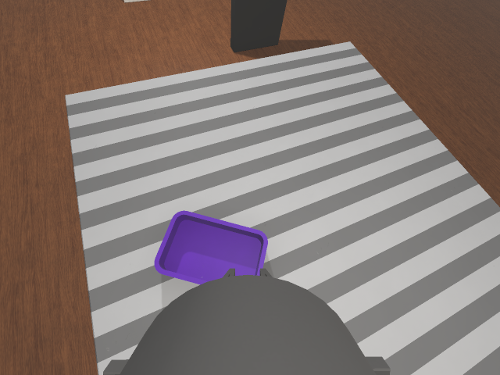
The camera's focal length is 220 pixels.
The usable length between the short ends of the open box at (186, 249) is 5 in.
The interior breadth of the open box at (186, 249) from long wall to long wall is 3 in.
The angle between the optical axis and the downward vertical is 26°.
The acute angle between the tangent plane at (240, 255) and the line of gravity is 90°.
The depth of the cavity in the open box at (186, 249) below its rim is 1 in.
